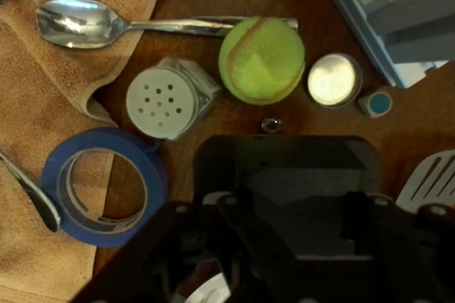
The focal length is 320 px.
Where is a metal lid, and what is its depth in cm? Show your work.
Pixel: (332, 81)
Edges: (308, 92), (359, 67)
Size in the image = √((359 − 308)² + (92 − 67)²) = 57 px
True size ≈ 4.5 cm
Distance = focal length × true size / size in the image = 320 × 4.5 / 57 = 25.3 cm
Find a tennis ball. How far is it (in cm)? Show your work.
Pixel: (262, 60)
Edges: (259, 105), (263, 17)
Size in the image = √((263 − 259)² + (105 − 17)²) = 88 px
True size ≈ 5.7 cm
Distance = focal length × true size / size in the image = 320 × 5.7 / 88 = 20.7 cm
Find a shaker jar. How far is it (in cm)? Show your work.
Pixel: (161, 104)
Edges: (144, 70), (193, 124)
Size in the image = √((193 − 144)² + (124 − 70)²) = 73 px
True size ≈ 4.1 cm
Distance = focal length × true size / size in the image = 320 × 4.1 / 73 = 18.0 cm
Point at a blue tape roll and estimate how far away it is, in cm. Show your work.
Pixel: (154, 178)
Edges: (57, 211), (160, 159)
Size in the image = √((160 − 57)² + (211 − 159)²) = 115 px
True size ≈ 10.3 cm
Distance = focal length × true size / size in the image = 320 × 10.3 / 115 = 28.7 cm
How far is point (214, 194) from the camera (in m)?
0.143
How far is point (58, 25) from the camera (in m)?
0.257
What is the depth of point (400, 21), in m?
0.183
